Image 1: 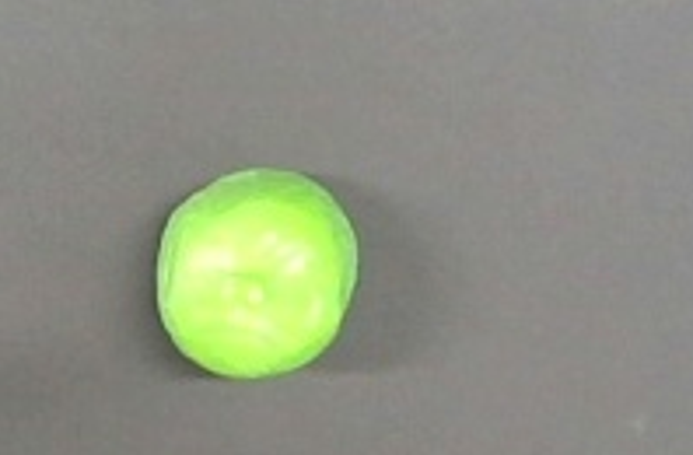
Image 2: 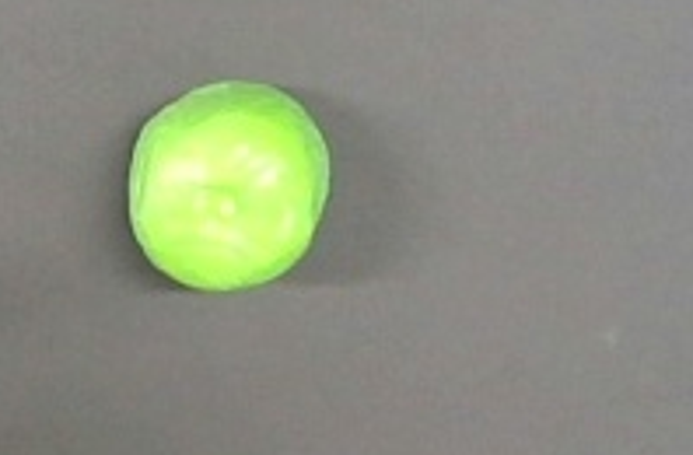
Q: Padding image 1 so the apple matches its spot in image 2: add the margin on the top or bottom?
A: Bottom.
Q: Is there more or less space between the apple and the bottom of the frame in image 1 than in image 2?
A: Less.
